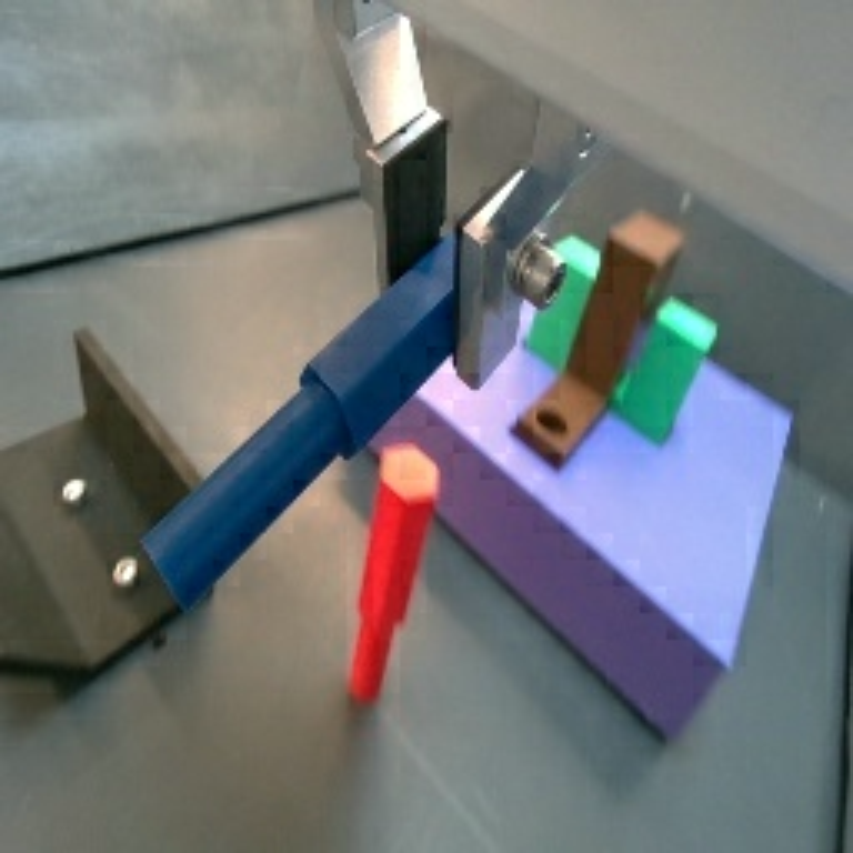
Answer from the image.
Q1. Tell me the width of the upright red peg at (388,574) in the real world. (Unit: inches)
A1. 0.7 inches.

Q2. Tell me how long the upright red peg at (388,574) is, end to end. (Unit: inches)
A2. 4.0 inches.

